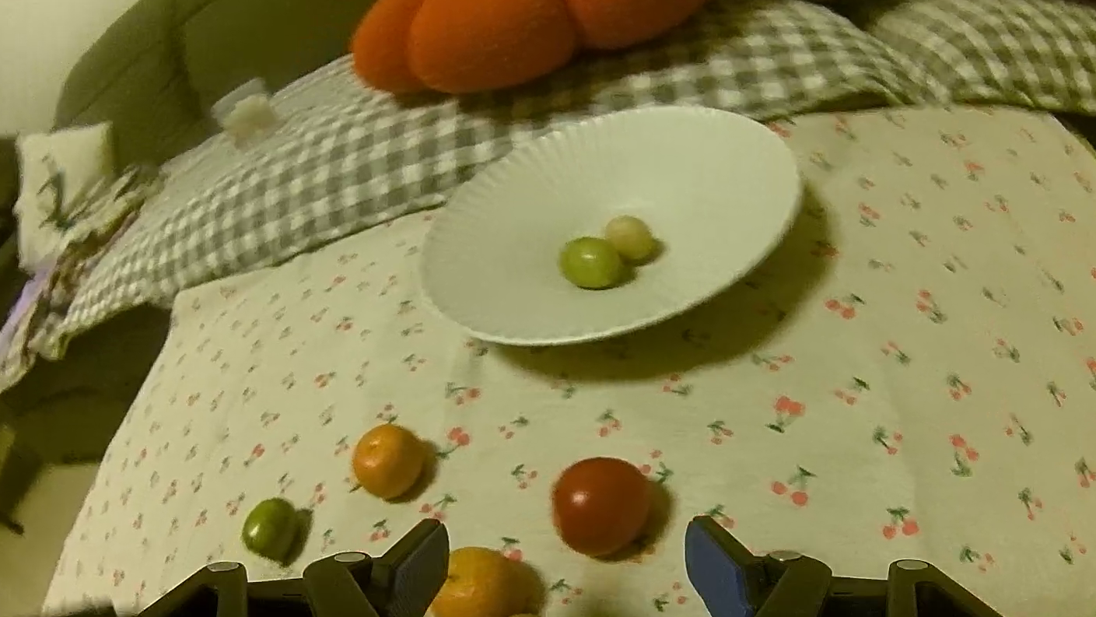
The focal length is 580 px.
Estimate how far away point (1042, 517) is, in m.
0.158
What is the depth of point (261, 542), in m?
0.257
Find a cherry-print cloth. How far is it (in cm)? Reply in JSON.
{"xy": [918, 436], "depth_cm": 19.9}
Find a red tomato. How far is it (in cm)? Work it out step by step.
Pixel: (603, 506)
Opposite edges: (552, 505), (656, 510)
Apparent span = sqrt((656 - 552)^2 + (510 - 505)^2) = 104 px
True span: about 3.8 cm
Depth = focal length * true span / apparent span = 580 * 3.8 / 104 = 21.2 cm
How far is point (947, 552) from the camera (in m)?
0.168
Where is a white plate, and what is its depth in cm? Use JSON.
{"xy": [692, 164], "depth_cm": 32.7}
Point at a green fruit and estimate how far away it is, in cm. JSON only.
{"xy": [589, 263], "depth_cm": 29.4}
